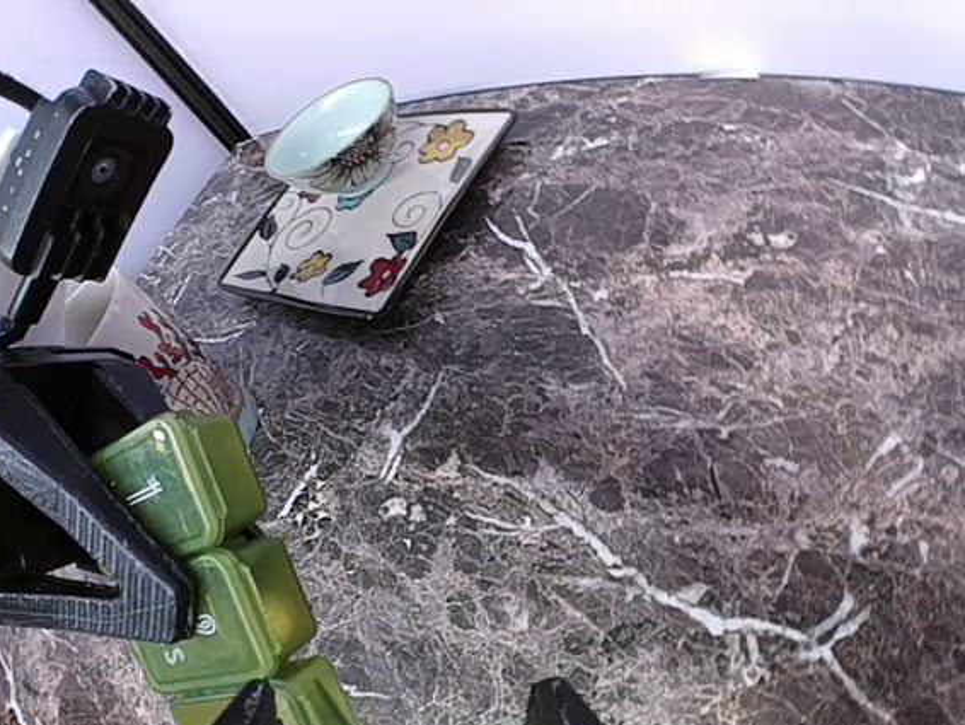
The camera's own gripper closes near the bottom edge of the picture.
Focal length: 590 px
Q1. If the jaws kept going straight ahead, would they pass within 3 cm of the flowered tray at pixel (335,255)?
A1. No

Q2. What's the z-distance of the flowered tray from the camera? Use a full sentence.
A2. From the lens, the flowered tray is about 43.0 cm away.

